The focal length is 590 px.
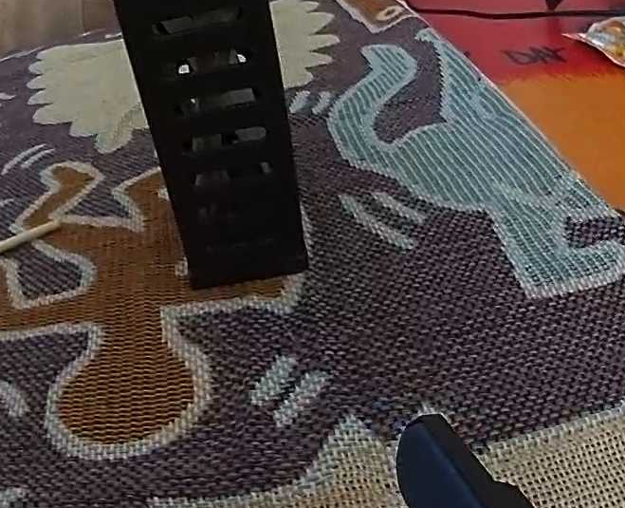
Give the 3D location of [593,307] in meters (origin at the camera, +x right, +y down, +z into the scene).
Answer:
(0.103, 0.018, 0.195)

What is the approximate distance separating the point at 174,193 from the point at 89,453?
0.300 ft

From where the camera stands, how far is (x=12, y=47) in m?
0.64

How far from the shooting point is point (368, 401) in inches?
6.96

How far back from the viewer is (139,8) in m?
0.15

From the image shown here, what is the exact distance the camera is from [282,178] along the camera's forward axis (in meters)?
0.20

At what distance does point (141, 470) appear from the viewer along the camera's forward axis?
0.527 ft

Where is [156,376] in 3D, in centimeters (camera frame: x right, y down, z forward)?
(-5.2, 4.2, 19.0)

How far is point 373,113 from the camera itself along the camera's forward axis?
1.034ft

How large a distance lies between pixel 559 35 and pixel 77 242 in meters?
0.38

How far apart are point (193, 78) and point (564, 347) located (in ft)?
0.49

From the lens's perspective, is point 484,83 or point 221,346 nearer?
point 221,346

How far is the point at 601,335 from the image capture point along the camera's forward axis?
185 millimetres

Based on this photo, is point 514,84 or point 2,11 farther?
point 2,11

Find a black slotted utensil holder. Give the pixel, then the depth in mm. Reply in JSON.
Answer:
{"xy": [211, 116], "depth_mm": 180}

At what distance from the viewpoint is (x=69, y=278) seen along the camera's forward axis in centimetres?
23.2

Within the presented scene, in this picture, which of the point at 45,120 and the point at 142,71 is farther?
the point at 45,120

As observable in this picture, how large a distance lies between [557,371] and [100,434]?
0.15 meters
